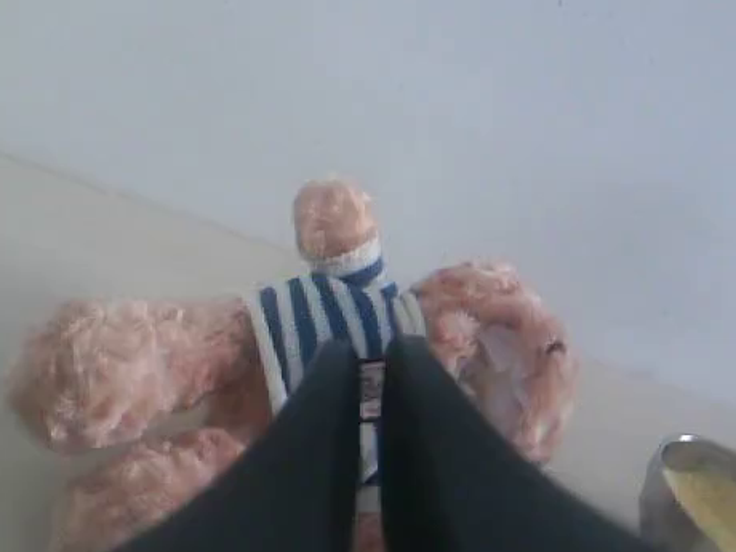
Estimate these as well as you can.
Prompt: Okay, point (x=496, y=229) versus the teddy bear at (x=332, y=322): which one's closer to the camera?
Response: It's the teddy bear at (x=332, y=322).

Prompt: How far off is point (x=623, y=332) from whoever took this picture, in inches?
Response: Roughly 28.3 in.

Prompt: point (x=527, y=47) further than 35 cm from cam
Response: Yes

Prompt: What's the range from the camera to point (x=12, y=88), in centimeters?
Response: About 63.8 cm from the camera.

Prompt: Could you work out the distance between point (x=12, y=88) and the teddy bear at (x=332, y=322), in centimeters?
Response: Roughly 39.3 cm.

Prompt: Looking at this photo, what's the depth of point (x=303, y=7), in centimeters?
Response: Depth: 58.4 cm.

